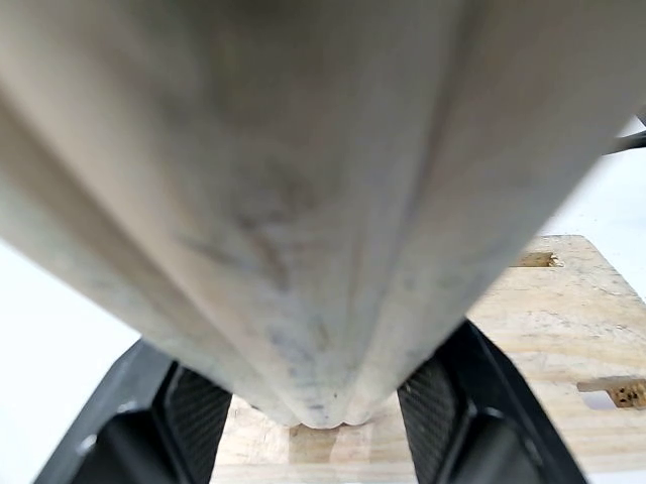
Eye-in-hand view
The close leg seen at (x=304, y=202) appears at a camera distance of 3.7 cm.
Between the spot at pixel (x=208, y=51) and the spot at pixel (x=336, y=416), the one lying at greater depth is the spot at pixel (x=336, y=416).
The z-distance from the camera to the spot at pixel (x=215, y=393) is 7.1 cm.
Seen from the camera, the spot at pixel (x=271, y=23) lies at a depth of 2.9 cm.
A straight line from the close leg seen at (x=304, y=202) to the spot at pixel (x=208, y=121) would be 1.3 cm long.
